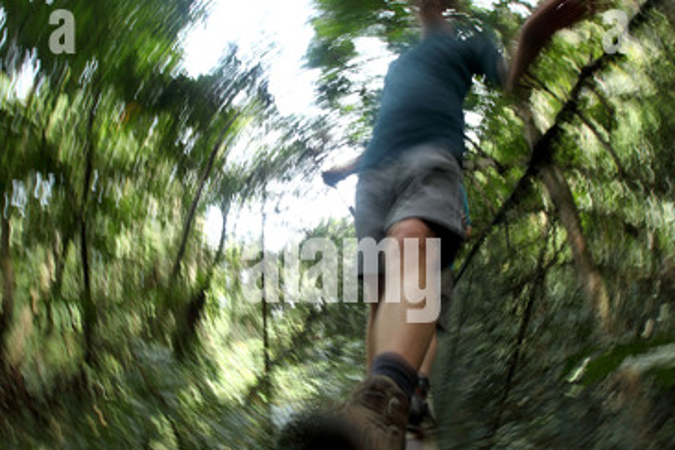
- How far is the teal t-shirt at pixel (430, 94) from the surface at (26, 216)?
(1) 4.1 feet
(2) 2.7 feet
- (1)
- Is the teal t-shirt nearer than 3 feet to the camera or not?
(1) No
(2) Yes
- (1)
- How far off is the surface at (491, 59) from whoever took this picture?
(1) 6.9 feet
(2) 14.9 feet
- (1)
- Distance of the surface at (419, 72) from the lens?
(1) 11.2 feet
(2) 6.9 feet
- (2)
